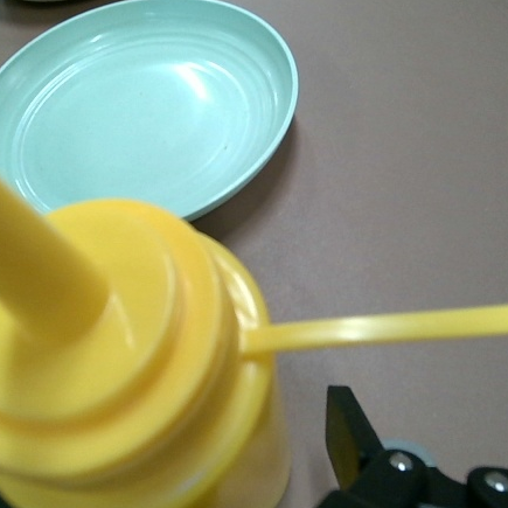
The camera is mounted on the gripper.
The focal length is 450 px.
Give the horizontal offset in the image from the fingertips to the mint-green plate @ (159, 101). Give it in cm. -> 3 centimeters left
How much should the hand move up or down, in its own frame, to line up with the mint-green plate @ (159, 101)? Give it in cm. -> 13 centimeters up
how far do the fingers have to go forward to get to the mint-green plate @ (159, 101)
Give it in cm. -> 14 centimeters
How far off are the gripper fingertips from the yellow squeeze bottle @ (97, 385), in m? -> 0.10 meters
